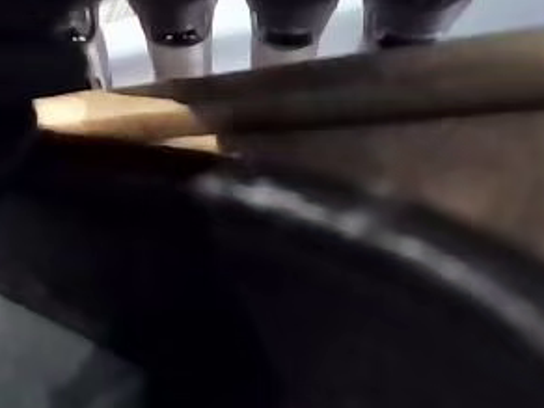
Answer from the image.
From the viewpoint of this photo, the point at <40, 259> is 12 cm away.
The range from the camera to the point at <354, 75> is 9 cm.
The point at <492, 244> appears at a camera distance of 8 cm.
The point at <79, 325> lies at a distance from the point at <354, 75> of about 8 cm.
In this photo, of the point at <79, 325> and the point at <436, 360>, the one closer to the camera is the point at <436, 360>.
In this image, the depth of the point at <498, 144> is roughly 8 cm.
The distance from the camera to the point at <13, 166> is 7 cm.
As the crow flies, the point at <13, 166> to the point at <40, 259> is 6 cm.
